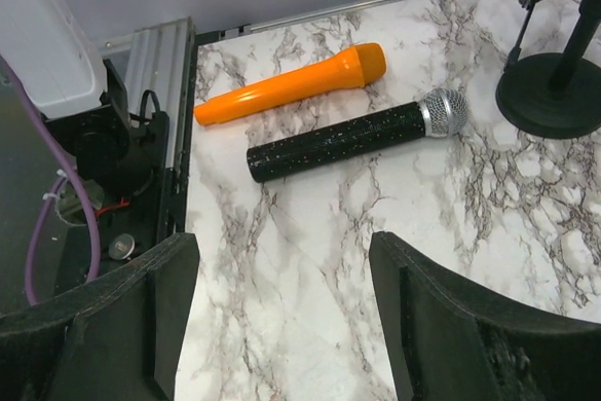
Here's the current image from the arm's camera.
**To centre the stand at (554,95) in view, should the wrist camera pan right or left?
a: left
b: right**
b

**If someone slid the microphone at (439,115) farther out on the gripper's same side, would it move left or right as seen by the camera?
a: left
b: right**
b

**With pixel x increasing to the right, is the image centre's x minus the microphone's x-coordinate positive or negative?
a: positive
b: negative**
b

